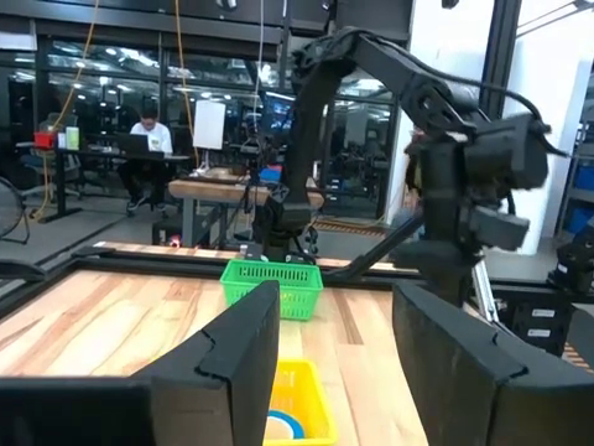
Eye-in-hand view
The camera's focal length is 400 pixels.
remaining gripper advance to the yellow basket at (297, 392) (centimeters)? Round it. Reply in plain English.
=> Roughly 22 cm.
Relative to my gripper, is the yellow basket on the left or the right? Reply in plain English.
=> I'd say left.
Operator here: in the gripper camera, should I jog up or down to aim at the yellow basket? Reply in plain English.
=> In the picture, down.
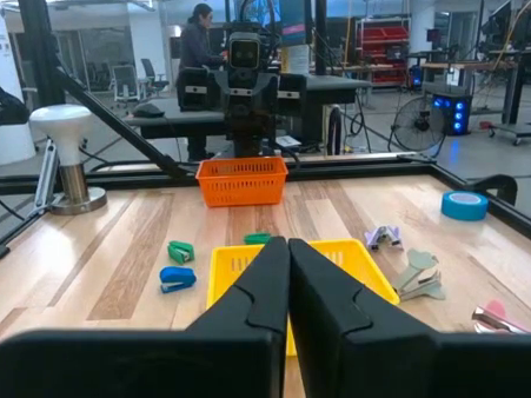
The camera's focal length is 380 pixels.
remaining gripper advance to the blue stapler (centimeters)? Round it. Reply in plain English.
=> Roughly 26 cm.
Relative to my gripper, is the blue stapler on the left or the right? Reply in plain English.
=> I'd say left.
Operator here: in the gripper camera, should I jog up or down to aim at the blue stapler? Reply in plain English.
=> In the picture, down.
